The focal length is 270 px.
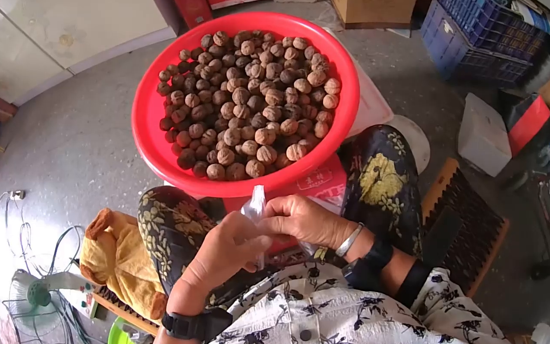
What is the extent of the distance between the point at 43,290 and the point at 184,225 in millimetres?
758

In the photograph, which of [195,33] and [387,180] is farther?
[195,33]

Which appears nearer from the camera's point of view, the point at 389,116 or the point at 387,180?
the point at 387,180

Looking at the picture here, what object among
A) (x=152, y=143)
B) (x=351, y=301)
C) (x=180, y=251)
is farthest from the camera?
(x=152, y=143)

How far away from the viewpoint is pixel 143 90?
55.0cm

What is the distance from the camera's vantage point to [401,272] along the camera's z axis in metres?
0.337

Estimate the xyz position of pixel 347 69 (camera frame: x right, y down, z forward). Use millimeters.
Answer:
(151, -216, 511)

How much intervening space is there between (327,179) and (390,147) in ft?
0.569

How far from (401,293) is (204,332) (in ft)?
1.193

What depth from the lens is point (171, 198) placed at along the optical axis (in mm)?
474

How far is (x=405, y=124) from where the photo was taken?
2.618 feet

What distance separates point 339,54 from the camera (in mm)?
523

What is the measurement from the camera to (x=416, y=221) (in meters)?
0.417

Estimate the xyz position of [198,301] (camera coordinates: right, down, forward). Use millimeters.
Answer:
(-102, 173, 316)

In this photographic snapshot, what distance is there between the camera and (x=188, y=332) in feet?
0.979

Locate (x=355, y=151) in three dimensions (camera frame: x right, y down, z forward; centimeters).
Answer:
(15.4, -4.2, 49.4)

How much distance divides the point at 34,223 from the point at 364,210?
1660 millimetres

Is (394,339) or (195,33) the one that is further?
(195,33)

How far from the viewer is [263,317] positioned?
11.38 inches

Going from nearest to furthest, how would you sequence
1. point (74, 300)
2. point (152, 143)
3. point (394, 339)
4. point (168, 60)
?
point (394, 339), point (152, 143), point (168, 60), point (74, 300)

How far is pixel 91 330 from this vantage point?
2.710 ft

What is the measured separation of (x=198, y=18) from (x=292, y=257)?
1.312 meters

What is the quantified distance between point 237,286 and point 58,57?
1.898 meters
